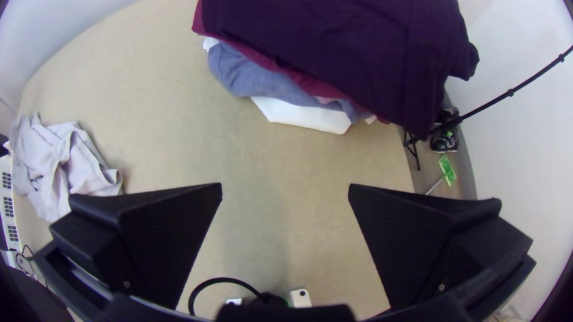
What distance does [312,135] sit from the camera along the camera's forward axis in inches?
11.14

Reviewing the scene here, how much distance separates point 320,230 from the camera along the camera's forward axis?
0.249 metres

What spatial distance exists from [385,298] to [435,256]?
0.313 meters

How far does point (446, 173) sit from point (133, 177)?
188.5 cm

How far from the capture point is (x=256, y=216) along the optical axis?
248 millimetres

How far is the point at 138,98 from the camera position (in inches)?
10.81

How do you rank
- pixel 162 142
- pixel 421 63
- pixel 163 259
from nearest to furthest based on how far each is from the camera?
pixel 163 259
pixel 421 63
pixel 162 142

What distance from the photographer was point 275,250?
0.780 feet

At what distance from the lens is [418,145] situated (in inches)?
51.74

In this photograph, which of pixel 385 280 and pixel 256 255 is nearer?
pixel 385 280

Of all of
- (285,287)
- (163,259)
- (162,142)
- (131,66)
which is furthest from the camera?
(131,66)

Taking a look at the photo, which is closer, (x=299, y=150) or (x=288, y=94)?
(x=288, y=94)

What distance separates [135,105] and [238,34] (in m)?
0.232

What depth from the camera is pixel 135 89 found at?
27.8 cm

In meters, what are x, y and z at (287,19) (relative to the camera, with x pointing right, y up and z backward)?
(0.001, 0.102, -0.157)

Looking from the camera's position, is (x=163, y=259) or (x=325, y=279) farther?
(x=325, y=279)

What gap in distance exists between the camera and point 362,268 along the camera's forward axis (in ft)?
0.779

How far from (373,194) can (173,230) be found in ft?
0.268

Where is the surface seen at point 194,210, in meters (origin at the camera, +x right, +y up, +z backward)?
(-0.038, -0.031, -0.075)

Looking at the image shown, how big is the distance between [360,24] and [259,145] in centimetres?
19.3

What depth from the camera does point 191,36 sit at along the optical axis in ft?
1.031

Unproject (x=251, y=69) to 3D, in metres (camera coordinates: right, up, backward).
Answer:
(-0.047, 0.089, -0.258)

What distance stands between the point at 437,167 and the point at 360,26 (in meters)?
1.651
